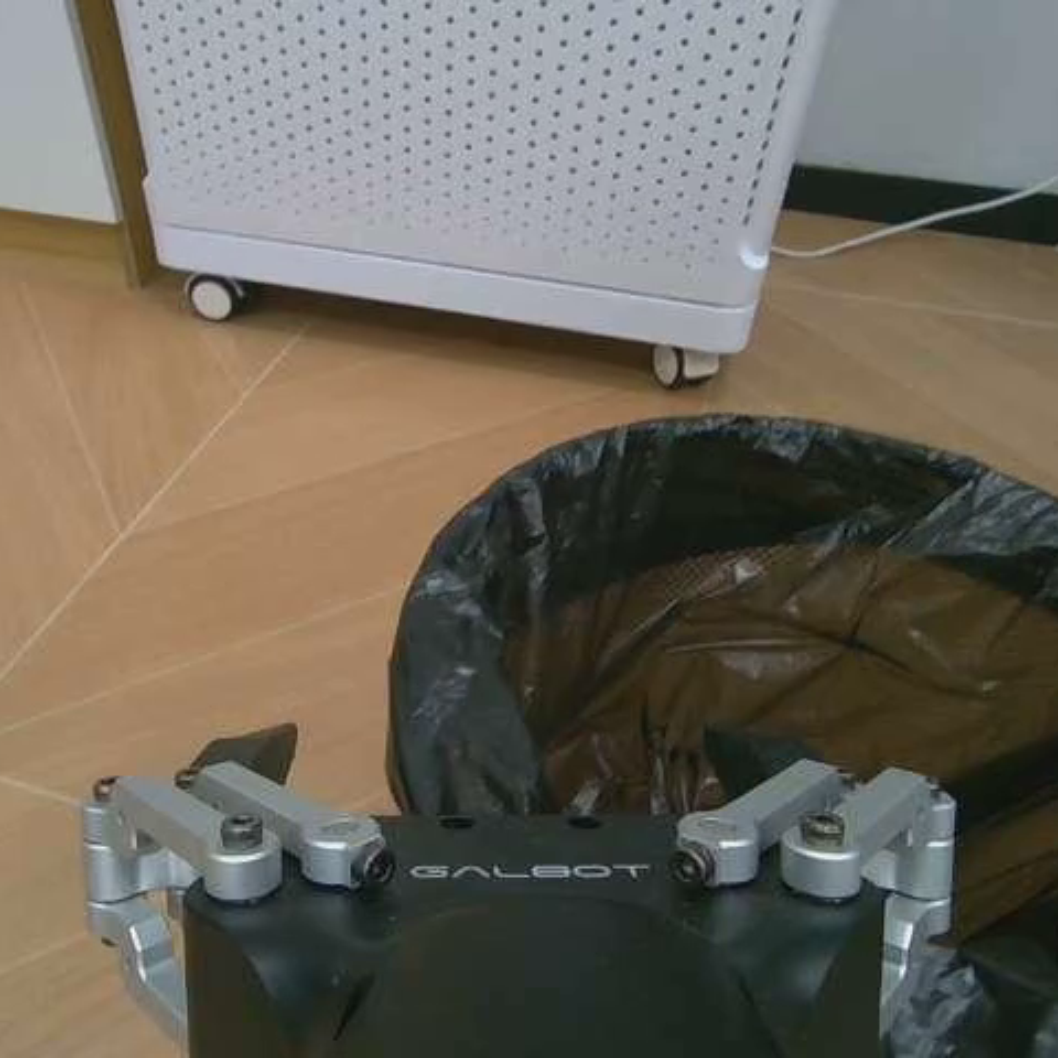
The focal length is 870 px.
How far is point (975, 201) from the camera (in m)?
1.070
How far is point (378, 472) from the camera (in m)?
0.705
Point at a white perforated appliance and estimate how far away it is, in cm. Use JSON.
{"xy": [554, 164], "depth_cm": 67.8}
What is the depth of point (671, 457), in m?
0.299
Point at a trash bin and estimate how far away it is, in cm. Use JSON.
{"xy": [677, 607], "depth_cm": 33.0}
